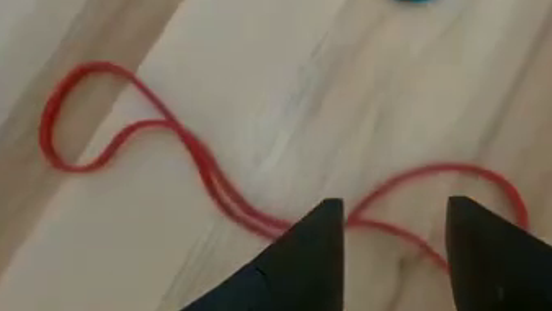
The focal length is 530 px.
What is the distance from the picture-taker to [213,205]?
152 millimetres

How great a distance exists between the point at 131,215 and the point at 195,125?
31 millimetres

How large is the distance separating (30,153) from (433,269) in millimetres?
120

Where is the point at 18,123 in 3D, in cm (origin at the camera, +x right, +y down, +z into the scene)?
(-7.5, -1.0, 16.8)

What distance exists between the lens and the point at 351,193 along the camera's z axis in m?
0.14

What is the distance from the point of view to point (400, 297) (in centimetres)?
13.8

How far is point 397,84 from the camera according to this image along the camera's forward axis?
0.478 feet

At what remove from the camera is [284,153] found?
150mm

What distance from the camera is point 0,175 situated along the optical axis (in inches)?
6.57

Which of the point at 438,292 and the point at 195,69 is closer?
the point at 438,292

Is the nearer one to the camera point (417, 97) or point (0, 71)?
point (417, 97)

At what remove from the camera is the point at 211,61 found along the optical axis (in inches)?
6.23

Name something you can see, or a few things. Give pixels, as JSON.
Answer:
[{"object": "red rubber band", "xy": [200, 153]}]

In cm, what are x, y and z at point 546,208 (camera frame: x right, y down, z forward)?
(7.2, 1.4, 13.3)

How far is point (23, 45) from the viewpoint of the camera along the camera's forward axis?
0.564ft

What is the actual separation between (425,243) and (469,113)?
3.7cm

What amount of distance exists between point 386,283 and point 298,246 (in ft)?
0.21
